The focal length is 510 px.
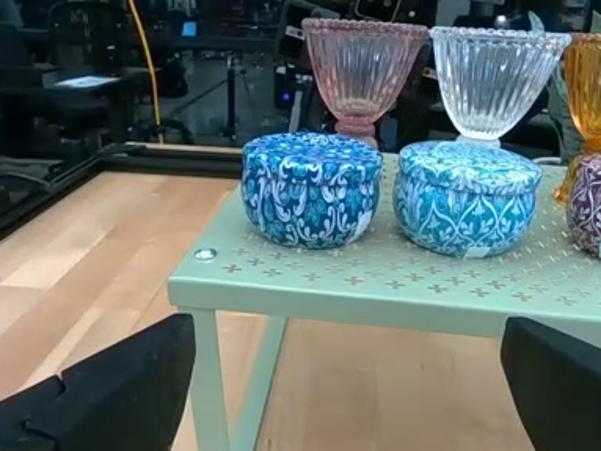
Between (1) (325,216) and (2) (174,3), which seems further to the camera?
(2) (174,3)

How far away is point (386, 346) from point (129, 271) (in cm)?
25.0

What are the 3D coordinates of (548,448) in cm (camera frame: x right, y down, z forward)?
(4.4, 4.0, 8.8)

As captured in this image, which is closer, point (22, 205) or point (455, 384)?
point (455, 384)

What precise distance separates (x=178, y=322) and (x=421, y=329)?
11.3 cm

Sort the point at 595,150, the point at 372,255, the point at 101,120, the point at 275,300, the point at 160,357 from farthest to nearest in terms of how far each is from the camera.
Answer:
the point at 101,120 → the point at 595,150 → the point at 372,255 → the point at 275,300 → the point at 160,357

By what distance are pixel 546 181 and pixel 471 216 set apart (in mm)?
177

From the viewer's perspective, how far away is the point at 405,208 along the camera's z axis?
22.4 cm

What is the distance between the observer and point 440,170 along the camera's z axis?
0.208 meters

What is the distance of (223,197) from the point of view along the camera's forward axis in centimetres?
67.9

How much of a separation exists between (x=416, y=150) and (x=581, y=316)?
101mm

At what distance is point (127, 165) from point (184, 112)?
2.616m

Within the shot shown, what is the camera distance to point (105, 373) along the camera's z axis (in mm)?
75

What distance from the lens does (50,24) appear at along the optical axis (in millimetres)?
2598

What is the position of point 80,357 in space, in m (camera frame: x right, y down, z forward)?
(-0.157, 0.094, 0.356)

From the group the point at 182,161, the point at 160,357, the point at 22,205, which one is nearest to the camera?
the point at 160,357

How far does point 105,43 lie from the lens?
276.2cm

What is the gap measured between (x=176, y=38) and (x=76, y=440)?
3.333 metres

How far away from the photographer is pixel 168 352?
0.295ft

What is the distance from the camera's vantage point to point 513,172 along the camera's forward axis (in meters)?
0.210

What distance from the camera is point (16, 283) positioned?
1.458ft

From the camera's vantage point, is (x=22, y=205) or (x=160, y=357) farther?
(x=22, y=205)

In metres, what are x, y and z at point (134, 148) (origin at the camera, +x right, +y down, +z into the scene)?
(-0.271, -0.124, 0.831)
